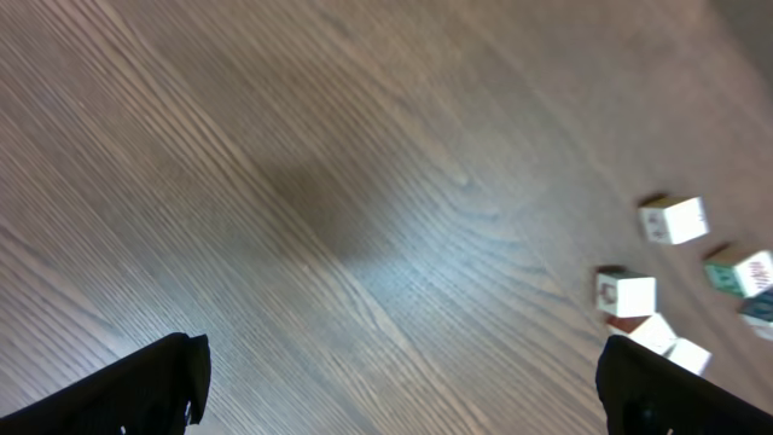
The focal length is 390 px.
> How far across, left or right, is the pale cube at (739, 271) from the jaws? Tell me briefly.
I'd say 290 mm right.
> Compute the distance along the gripper's forward axis from the finger tips to the cream cube at (672, 216). Tell me briefly.
211 mm more.
> What's the horizontal offset of the cream cube at (672, 216) from the tool tip in this view? Tell me briefly.
It comes to 228 mm right.
> remaining fingertip advance to the pale cube at (739, 271)? Tell me briefly.
That'd be 199 mm.
